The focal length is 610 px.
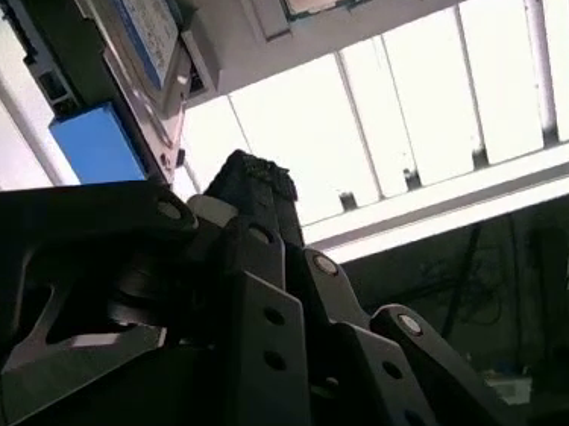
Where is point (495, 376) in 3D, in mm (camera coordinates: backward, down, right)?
(-1598, 421, 536)

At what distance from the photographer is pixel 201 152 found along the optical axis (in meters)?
0.354

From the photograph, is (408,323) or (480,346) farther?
(480,346)

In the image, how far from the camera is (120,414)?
0.072 meters

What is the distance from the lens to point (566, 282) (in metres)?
1.486

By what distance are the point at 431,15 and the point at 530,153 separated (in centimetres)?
10.6

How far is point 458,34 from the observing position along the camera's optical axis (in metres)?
0.330

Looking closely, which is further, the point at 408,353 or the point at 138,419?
the point at 408,353

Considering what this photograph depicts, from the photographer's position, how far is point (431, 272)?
1425 mm

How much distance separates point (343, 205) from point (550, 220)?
114.8cm

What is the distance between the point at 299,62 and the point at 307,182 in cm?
7.7

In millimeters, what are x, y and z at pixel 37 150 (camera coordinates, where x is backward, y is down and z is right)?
(-345, -37, -147)

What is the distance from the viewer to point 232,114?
34.3cm

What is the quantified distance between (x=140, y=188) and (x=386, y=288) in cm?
136.2

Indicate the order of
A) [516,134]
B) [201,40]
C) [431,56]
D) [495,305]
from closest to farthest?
[201,40] < [431,56] < [516,134] < [495,305]

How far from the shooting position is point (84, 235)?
0.092 m

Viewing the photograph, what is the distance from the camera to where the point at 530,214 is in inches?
54.47

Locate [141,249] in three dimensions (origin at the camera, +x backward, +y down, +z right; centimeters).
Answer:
(-10.4, 0.6, -2.5)

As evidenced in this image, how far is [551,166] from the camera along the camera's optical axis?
1.225 feet

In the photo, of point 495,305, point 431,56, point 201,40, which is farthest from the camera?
point 495,305

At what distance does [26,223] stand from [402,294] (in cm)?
140.6

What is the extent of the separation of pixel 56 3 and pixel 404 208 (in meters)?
0.267

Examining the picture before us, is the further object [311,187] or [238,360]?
[311,187]
